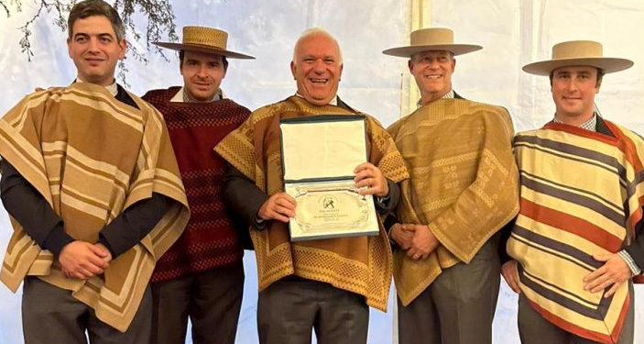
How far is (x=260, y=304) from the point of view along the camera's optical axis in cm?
224

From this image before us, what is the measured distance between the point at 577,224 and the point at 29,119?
197 centimetres

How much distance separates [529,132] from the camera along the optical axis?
7.94ft

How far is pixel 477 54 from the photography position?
10.9 feet

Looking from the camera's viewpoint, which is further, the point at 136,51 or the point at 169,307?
the point at 136,51

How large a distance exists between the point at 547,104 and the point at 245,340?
218cm

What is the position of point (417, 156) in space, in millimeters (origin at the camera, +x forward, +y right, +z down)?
(2434, 394, -64)

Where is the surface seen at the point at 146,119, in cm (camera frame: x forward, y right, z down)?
(212, -63, -19)

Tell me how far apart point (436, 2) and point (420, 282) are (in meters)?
1.69

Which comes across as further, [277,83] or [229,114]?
[277,83]

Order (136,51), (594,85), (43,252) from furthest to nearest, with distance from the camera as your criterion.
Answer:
(136,51) > (594,85) > (43,252)

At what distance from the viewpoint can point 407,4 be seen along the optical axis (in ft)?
10.8

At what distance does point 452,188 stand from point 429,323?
1.85ft

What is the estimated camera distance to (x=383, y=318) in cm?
335

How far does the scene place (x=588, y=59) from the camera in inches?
91.0

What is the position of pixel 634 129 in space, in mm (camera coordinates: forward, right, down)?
(3236, 1716, -231)

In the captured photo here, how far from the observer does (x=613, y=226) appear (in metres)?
2.19

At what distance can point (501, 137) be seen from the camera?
2.37 meters

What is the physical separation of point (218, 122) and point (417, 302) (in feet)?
3.69

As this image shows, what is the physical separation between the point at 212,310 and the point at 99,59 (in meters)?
1.13

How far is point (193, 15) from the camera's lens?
3311 mm

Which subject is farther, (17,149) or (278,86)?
(278,86)

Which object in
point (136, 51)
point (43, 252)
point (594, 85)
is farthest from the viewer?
point (136, 51)
